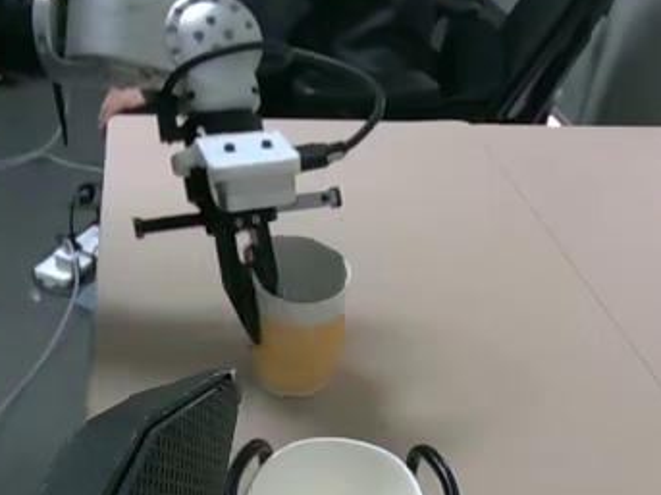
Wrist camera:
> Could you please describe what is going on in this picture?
A robot arm with a black two-fingered gripper is reaching down to a cup on a table, with one finger inside the cup and the other outside it. A white container with black handles and a dark object with a mesh-like face are in the foreground. Behind the table there are dark chairs, and cables run across the floor to the left.
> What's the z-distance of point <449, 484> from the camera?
Looks like 304mm.
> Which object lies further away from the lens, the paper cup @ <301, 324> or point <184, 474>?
The paper cup @ <301, 324> is further away.
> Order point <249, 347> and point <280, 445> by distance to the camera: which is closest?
I'd say point <280, 445>.
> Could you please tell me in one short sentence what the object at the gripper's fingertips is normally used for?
It is normally used for holding drinks.
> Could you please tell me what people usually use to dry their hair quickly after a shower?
A hair dryer
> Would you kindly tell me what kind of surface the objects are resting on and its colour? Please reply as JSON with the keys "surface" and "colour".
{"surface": "table", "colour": "light beige"}
